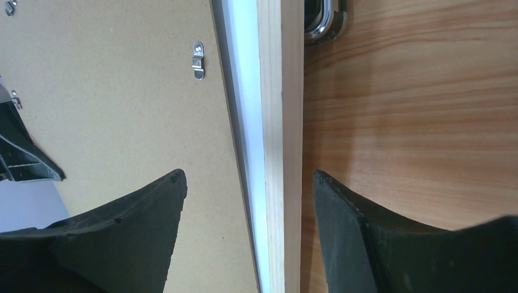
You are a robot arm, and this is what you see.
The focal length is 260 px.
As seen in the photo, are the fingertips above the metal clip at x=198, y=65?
no
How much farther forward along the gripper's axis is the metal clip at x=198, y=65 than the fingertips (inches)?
2.7
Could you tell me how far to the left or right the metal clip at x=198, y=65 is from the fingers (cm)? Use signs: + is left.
+3.2
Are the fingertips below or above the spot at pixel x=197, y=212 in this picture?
above
